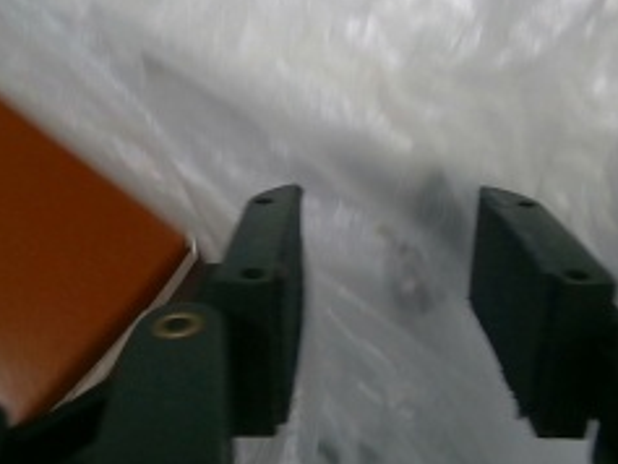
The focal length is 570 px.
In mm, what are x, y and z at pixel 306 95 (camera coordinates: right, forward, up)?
(-1, 162, 39)

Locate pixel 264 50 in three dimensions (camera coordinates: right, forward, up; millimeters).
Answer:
(-13, 172, 55)

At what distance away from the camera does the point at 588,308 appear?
7.0 centimetres

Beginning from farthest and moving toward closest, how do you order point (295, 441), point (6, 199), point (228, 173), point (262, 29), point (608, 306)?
point (262, 29) > point (228, 173) > point (6, 199) > point (295, 441) > point (608, 306)

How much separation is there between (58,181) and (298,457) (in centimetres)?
8.3

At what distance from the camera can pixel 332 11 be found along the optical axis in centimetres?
17.9

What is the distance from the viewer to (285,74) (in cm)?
16.6

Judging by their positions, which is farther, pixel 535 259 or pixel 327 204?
pixel 327 204

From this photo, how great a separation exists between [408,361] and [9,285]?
8.6cm

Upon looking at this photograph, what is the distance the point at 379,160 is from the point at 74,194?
2.96 inches

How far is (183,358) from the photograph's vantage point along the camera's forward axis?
0.210 feet

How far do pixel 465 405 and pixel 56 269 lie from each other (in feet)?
0.29

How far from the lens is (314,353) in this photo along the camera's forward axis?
0.393ft

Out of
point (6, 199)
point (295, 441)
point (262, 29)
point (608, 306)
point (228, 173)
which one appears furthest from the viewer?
point (262, 29)

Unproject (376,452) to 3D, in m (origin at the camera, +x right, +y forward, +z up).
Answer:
(0.013, 0.107, -0.041)

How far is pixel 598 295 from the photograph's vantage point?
0.227 feet

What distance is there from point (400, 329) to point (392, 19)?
0.10 metres

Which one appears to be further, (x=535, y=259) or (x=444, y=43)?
(x=444, y=43)

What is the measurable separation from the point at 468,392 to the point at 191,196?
8.5 cm

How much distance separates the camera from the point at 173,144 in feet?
0.53

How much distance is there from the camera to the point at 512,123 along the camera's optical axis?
153 mm

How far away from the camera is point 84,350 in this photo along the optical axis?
11.2 cm
